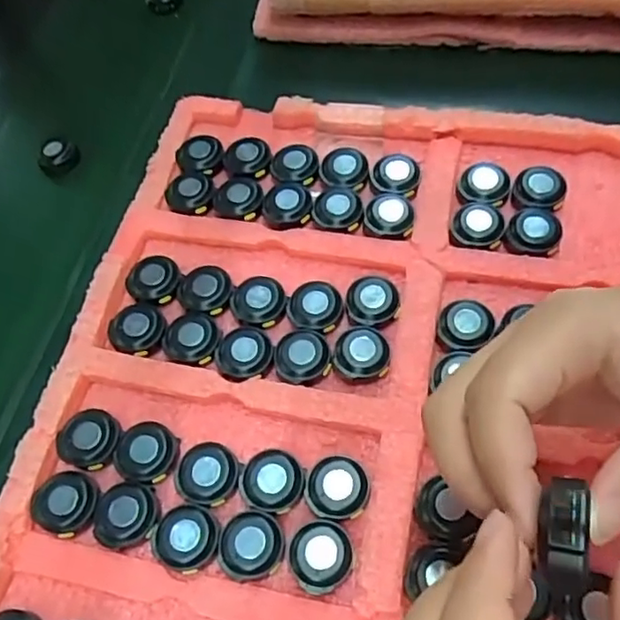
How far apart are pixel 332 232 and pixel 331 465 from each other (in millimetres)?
139

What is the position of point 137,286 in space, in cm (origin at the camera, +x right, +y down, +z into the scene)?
(-9.8, -1.3, 35.2)

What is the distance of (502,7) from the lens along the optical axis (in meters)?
0.424

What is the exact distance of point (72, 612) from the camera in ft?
0.921

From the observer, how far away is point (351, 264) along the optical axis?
1.176 ft

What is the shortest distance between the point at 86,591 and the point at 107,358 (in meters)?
0.114

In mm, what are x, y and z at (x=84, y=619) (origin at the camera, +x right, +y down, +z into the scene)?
(-102, 141, 279)

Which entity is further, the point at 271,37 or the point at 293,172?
the point at 271,37

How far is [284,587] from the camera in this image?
0.277 meters

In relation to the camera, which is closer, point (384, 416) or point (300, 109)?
point (384, 416)

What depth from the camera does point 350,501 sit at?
283 millimetres

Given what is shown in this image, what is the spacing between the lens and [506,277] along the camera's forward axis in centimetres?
33.9

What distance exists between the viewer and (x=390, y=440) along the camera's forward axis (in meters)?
0.296

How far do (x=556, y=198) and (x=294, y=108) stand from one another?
175mm

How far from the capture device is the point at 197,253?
37.7 centimetres

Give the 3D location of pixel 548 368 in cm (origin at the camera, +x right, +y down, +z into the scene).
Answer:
(7.1, 1.7, 18.3)

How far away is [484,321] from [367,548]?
0.127m

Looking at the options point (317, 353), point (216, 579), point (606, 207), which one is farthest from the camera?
point (606, 207)

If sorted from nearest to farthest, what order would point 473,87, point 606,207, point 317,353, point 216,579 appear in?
1. point 216,579
2. point 317,353
3. point 606,207
4. point 473,87

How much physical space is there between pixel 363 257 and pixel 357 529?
0.487 ft

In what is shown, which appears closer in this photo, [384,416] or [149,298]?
[384,416]

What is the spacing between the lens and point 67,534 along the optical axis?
0.962 ft
